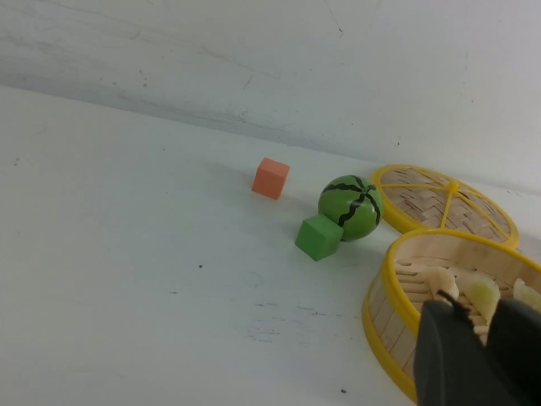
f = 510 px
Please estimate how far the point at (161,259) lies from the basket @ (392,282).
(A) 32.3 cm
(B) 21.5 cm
B
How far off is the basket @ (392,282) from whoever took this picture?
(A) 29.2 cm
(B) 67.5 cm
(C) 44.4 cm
C
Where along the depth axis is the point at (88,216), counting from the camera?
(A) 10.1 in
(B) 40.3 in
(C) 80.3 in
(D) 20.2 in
D
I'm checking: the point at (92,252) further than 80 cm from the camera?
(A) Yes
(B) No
B
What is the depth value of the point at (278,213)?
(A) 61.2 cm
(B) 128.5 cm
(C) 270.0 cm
A
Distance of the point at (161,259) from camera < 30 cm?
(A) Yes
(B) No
B
